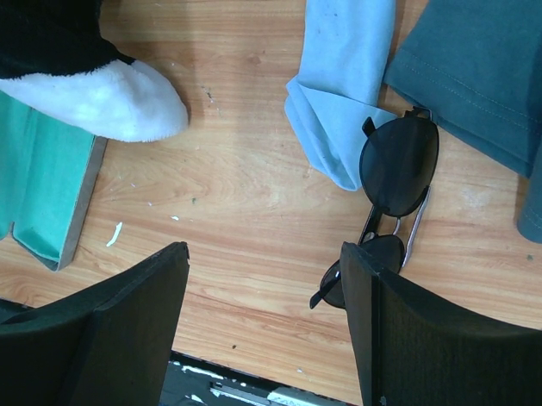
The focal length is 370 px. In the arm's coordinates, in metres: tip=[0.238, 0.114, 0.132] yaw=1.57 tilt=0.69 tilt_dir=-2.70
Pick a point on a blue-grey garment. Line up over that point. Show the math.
Blue-grey garment: pixel (523, 71)
Where the gripper would land: (326, 192)
Gap right in the picture ≈ 0.106 m
Gap up in the picture ≈ 0.076 m
Picture right, in the arm's axes = (cos(yaw), sin(yaw)) = (cos(1.57), sin(1.57)) = (0.001, 1.000)
Picture up, in the arm's axes = (-sin(yaw), cos(yaw)) = (-1.000, 0.001)
Move = gap right × picture right + gap up × picture up = 0.106 × (0.001, 1.000) + 0.076 × (-1.000, 0.001) = (-0.076, 0.106) m
New position = tip + move = (0.238, 0.114) + (-0.076, 0.106) = (0.162, 0.220) m
Distance to move = √((-0.076)² + 0.106²) = 0.130 m
Lined up before moving (within 0.02 m)? 0.130 ≥ 0.02, so no
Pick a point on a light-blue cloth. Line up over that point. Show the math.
Light-blue cloth: pixel (333, 90)
Where the gripper would land: (326, 192)
Gap right in the picture ≈ 0.004 m
Gap up in the picture ≈ 0.067 m
Picture right, in the arm's axes = (cos(yaw), sin(yaw)) = (cos(1.57), sin(1.57)) = (0.001, 1.000)
Picture up, in the arm's axes = (-sin(yaw), cos(yaw)) = (-1.000, 0.001)
Move = gap right × picture right + gap up × picture up = 0.004 × (0.001, 1.000) + 0.067 × (-1.000, 0.001) = (-0.067, 0.004) m
New position = tip + move = (0.238, 0.114) + (-0.067, 0.004) = (0.171, 0.118) m
Distance to move = √((-0.067)² + 0.004²) = 0.067 m
Lined up before moving (within 0.02 m)? 0.067 ≥ 0.02, so no
